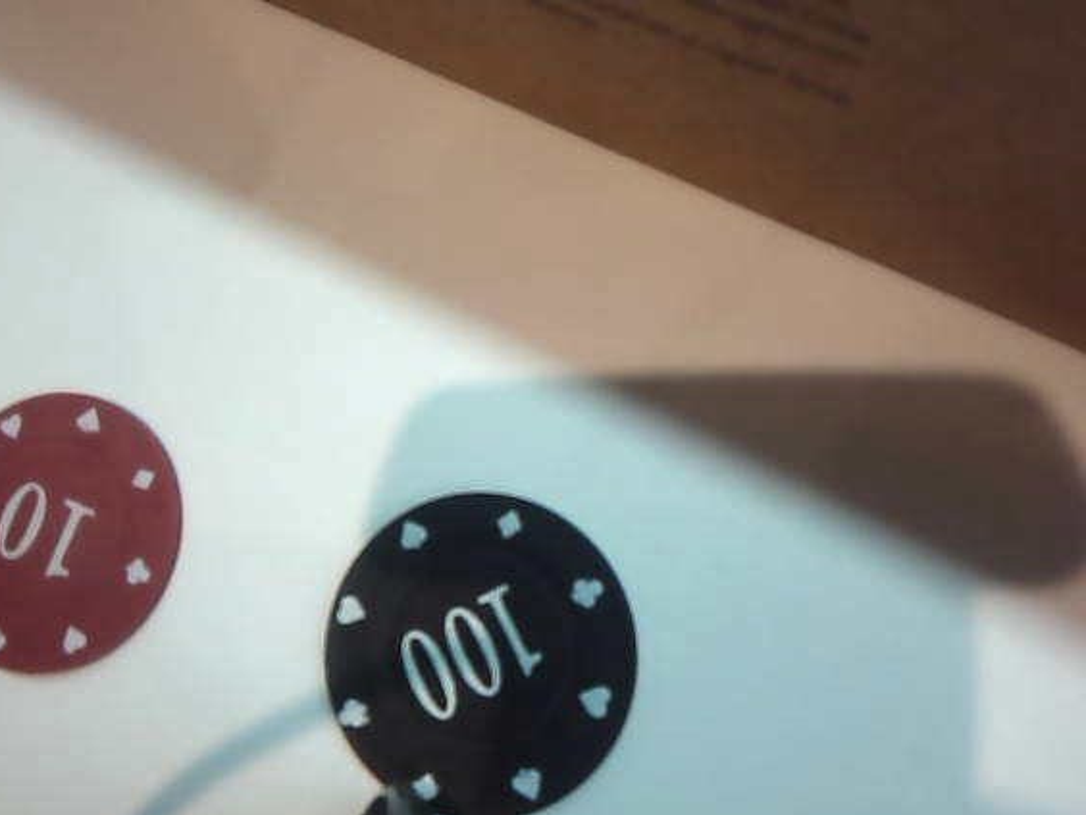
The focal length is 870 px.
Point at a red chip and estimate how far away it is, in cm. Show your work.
Position in the image: (52, 530)
Endpoints: (53, 394), (53, 673)
Size in the image = 673 - 394 = 279 px
Actual size: about 3.9 cm
Depth = focal length * actual size / size in the image = 870 * 3.9 / 279 = 12.2 cm
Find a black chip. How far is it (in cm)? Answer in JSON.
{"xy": [482, 656], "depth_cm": 10.6}
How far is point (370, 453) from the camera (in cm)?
11.5
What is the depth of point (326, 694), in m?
0.111
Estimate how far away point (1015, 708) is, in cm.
9.4
